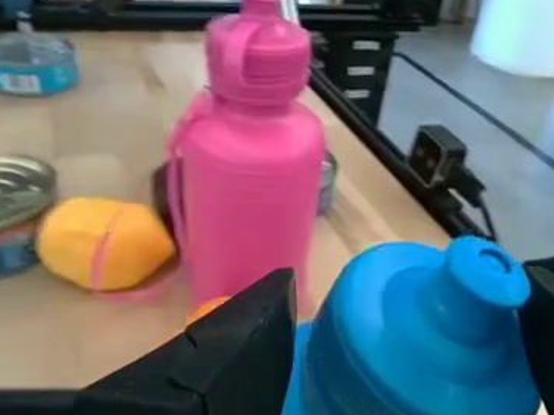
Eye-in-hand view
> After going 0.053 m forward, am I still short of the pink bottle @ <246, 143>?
Yes.
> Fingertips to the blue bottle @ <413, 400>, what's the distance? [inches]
1.1
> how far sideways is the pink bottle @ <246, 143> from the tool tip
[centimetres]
left 5.8
